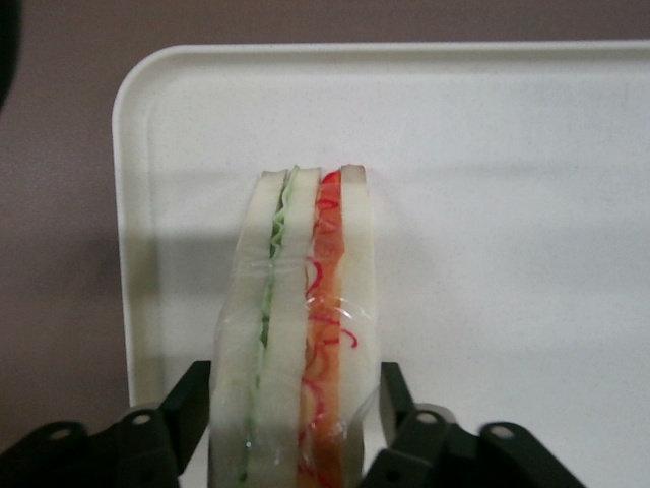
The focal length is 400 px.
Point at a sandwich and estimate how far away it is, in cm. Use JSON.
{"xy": [300, 325], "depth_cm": 12.6}
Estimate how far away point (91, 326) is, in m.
0.196
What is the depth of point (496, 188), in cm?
18.6
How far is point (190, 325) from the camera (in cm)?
19.3
